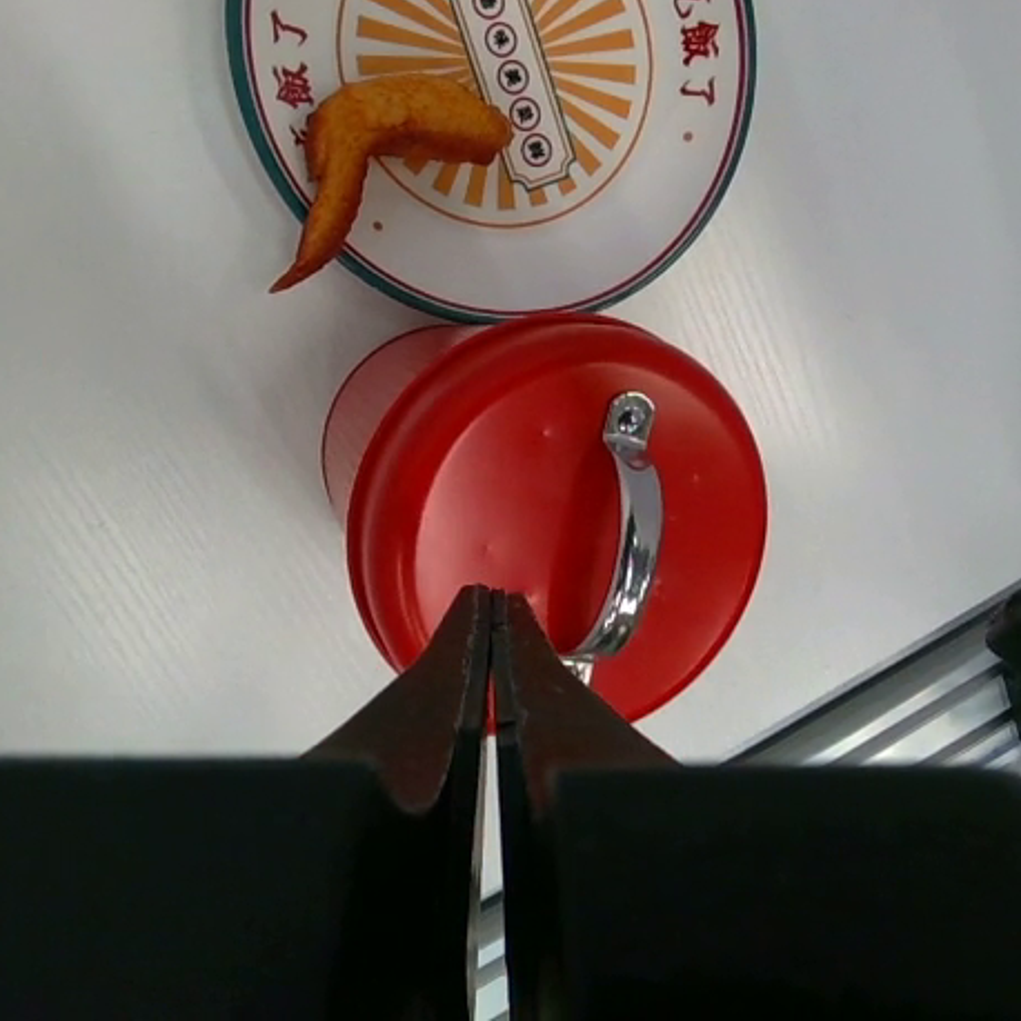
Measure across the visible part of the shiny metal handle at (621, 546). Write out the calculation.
Real span ≈ 5.9 cm
Opposite edges: (603, 654), (648, 398)
Span in pixels = √((648 − 603)² + (654 − 398)²) = 260 px
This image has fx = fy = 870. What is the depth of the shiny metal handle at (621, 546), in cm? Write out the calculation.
Depth = focal length × real span ÷ span in pixels = 870 × 5.9 ÷ 260 = 19.7 cm
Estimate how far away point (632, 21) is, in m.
0.341
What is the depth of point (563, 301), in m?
0.343
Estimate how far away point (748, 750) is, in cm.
42.9
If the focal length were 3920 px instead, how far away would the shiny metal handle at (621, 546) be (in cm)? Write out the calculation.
Depth = focal length × real span ÷ span in pixels = 3920 × 5.9 ÷ 260 = 89.0 cm
